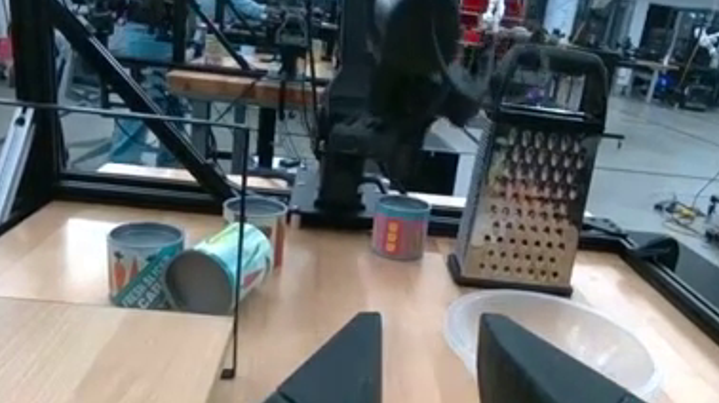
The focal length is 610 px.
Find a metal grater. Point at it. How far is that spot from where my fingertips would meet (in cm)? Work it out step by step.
Where the fingertips would meet: pixel (429, 348), depth ≈ 10.9 cm
Metal grater: pixel (525, 172), depth ≈ 61.9 cm
Forward = object depth - fingertip depth = 61.9 - 10.9 = 51.0 cm
Right of the fingertips ≈ 14.7 cm
Down from the fingertips ≈ -9.1 cm
Total distance = √(forward² + right² + down²) = √(51.0² + 14.7² + (-9.1)²) = 53.9 cm
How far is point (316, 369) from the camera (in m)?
0.08
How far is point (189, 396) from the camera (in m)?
0.34
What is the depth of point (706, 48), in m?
4.37
